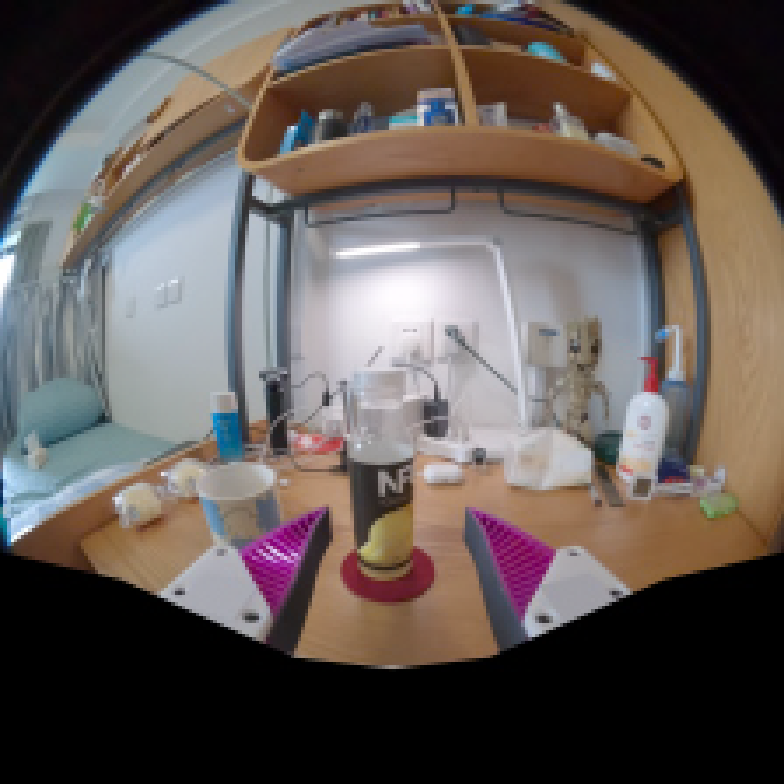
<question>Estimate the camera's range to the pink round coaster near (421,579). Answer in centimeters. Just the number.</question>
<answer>24.1</answer>
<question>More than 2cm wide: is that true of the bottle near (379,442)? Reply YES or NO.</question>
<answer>YES</answer>
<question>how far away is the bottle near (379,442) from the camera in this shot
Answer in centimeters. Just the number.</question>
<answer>22.3</answer>
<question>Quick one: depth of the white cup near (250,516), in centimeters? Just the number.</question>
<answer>23.3</answer>
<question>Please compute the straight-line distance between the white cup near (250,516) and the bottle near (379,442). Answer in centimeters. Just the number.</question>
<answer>13.8</answer>
